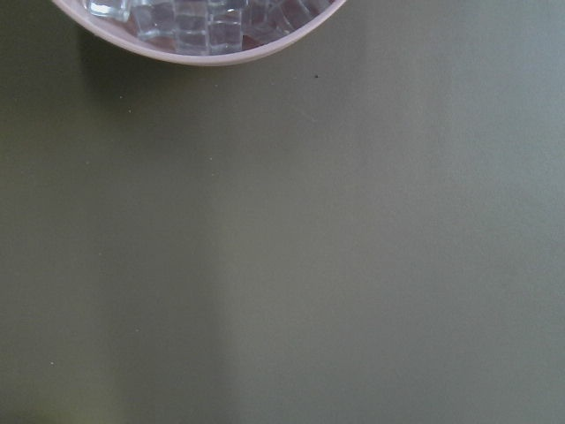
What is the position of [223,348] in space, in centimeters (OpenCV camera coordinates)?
(-4.7, 10.7, 31.8)

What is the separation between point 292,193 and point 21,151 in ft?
0.658

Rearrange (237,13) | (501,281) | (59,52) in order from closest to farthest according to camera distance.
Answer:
(237,13)
(59,52)
(501,281)

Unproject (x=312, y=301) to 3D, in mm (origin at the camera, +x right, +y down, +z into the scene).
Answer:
(22, 70, 316)

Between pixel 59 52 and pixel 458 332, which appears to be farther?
pixel 458 332

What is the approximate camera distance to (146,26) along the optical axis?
0.793 ft

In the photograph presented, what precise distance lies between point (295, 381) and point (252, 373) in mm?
34

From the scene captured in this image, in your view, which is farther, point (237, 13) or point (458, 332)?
point (458, 332)

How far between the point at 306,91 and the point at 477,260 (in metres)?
0.183

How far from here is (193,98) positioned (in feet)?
0.974

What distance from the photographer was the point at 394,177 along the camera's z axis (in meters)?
0.307

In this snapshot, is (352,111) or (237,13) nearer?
(237,13)

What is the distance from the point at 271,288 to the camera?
0.314m

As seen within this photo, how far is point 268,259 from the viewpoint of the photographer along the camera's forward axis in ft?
1.022

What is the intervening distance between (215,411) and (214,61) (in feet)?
0.865

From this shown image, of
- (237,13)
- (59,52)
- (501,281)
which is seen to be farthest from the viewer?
(501,281)

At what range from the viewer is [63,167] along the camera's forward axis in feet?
0.983

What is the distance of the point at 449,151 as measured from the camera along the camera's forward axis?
306mm

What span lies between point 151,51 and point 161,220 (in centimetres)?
13.7

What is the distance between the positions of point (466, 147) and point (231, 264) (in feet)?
0.648

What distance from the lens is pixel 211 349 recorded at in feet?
1.044

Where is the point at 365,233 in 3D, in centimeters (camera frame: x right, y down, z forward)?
(6.2, 1.7, 31.1)

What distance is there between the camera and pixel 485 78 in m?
0.300
